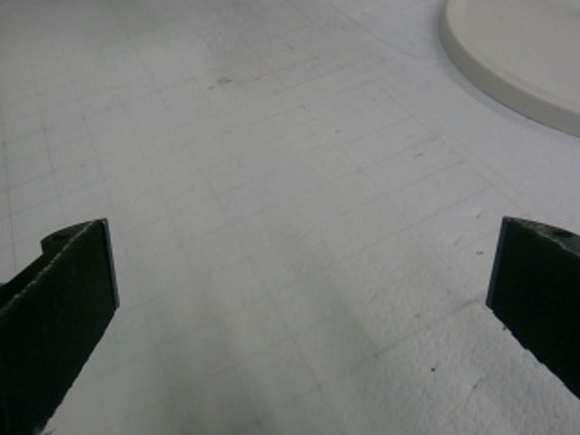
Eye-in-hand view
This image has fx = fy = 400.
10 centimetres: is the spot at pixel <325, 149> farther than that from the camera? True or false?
true
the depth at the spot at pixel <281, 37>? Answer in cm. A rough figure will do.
28 centimetres, roughly.
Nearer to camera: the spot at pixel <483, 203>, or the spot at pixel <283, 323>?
The spot at pixel <283, 323>.
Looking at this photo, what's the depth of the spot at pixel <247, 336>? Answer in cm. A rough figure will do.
Maybe 15 centimetres.
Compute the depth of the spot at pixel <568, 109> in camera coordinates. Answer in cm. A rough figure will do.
Roughly 21 centimetres.
